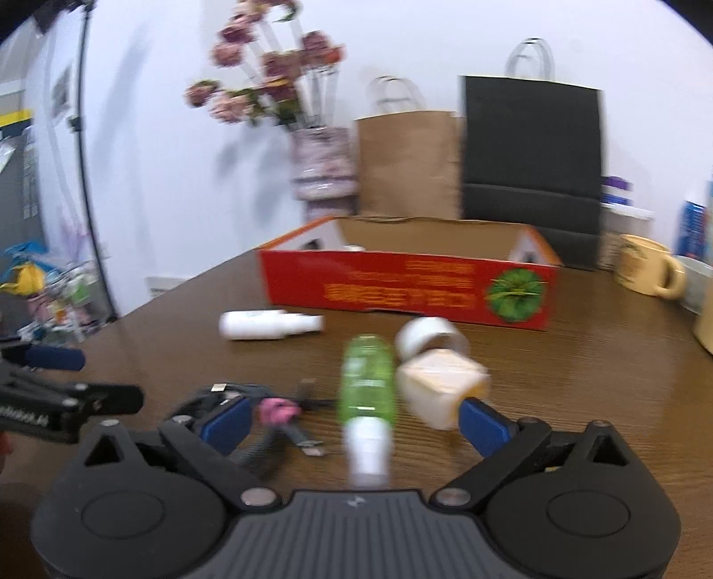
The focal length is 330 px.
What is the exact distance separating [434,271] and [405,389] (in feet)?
0.468

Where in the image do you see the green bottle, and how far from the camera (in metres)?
[366, 379], 0.210 metres

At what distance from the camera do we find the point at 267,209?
82.0 centimetres

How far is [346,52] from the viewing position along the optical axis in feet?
1.820

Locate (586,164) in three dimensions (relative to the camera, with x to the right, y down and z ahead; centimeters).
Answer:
(37.4, -25.7, 40.3)

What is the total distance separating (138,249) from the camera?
3.693ft

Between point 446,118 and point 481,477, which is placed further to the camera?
point 446,118

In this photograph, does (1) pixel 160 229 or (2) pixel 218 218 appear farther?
(1) pixel 160 229

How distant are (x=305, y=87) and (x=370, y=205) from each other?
29.5 cm

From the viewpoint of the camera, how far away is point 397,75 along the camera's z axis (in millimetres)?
549

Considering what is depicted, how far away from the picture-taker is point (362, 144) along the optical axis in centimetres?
61.2

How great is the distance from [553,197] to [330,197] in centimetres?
41.6

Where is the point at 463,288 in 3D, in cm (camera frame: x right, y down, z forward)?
(10.3, -3.2, 31.4)

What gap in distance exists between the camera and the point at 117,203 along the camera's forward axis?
107.1 centimetres

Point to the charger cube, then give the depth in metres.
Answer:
(437,387), 0.195 metres

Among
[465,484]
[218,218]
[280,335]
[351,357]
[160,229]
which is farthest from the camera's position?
[160,229]

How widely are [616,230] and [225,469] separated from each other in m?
0.637

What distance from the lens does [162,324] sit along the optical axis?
0.377 metres

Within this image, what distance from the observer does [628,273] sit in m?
0.392
